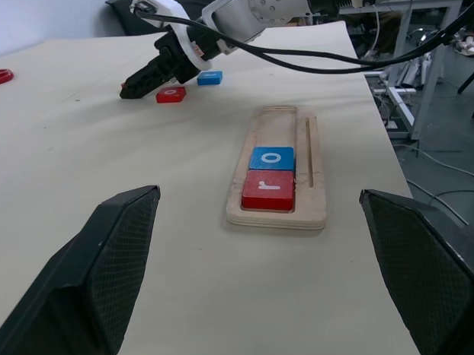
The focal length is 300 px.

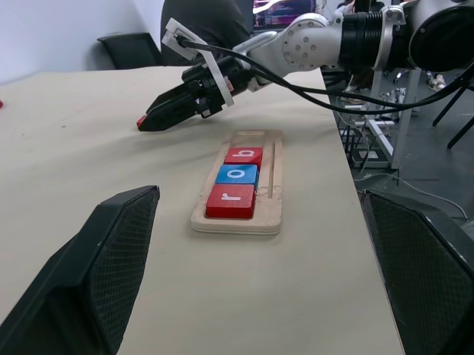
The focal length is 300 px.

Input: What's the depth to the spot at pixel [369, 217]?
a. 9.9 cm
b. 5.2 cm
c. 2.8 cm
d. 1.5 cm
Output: a
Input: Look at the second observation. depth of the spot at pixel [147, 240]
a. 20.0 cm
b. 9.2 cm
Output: b
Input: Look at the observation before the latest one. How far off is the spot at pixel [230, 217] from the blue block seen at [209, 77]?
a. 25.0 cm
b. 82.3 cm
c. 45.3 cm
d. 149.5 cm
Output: a
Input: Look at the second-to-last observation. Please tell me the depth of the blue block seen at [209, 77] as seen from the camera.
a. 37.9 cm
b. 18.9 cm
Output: a
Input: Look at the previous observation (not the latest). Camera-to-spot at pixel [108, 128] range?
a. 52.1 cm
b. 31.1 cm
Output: b
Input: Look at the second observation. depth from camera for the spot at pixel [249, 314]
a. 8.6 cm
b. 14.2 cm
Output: b
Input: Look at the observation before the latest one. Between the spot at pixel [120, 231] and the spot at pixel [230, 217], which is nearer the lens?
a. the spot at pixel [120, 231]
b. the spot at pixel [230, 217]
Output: a
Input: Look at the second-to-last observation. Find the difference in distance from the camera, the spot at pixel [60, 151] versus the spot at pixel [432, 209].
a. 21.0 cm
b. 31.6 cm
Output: a
